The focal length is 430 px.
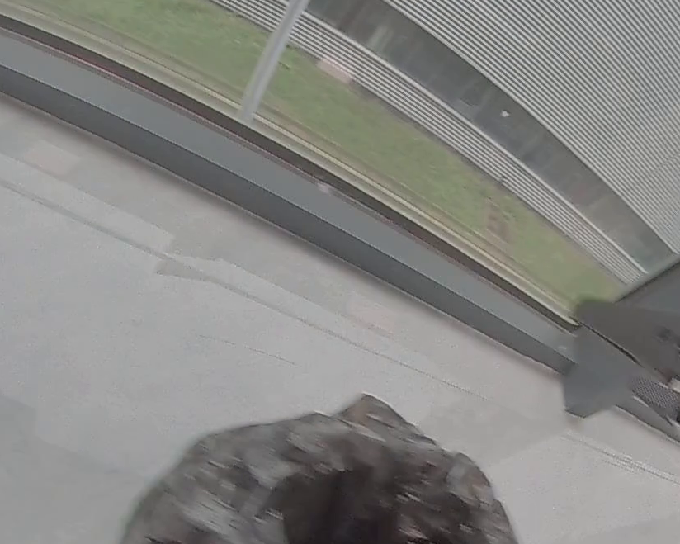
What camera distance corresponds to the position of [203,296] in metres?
0.492

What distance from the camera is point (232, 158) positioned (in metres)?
0.575

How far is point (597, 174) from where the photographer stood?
51.5 centimetres

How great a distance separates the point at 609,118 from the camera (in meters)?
0.464

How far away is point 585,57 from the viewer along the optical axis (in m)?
0.432

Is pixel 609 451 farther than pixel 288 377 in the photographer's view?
Yes

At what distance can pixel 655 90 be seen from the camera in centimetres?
41.9

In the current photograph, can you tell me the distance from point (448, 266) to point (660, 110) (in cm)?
35.9

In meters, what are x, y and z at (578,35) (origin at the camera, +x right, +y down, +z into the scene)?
(0.236, -0.283, 0.421)

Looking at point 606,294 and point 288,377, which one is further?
point 606,294

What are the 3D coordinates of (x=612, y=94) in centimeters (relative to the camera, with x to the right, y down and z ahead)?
(29.9, -23.5, 44.4)

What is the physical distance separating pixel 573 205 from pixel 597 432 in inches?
16.38

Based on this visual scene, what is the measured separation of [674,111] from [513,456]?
51.7cm

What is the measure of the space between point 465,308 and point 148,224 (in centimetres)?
42.8

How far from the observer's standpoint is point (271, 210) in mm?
582

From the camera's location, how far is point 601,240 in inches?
22.49

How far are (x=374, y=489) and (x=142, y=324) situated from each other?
0.323m

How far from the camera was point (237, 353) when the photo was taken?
0.469 metres

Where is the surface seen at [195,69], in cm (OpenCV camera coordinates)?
(-19.7, -26.0, 57.3)

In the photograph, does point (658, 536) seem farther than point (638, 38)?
Yes

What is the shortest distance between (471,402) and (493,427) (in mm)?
49
